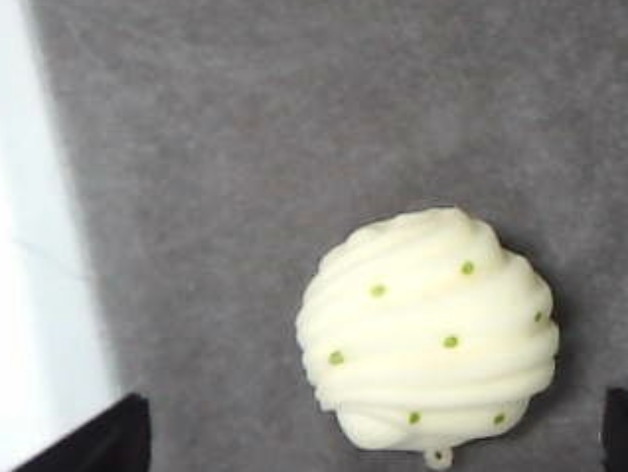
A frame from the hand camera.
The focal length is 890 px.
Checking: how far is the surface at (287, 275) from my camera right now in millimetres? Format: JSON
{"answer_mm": 221}

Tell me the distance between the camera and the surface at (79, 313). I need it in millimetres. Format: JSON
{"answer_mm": 223}

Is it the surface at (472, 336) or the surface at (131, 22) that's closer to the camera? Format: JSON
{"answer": "surface at (472, 336)"}

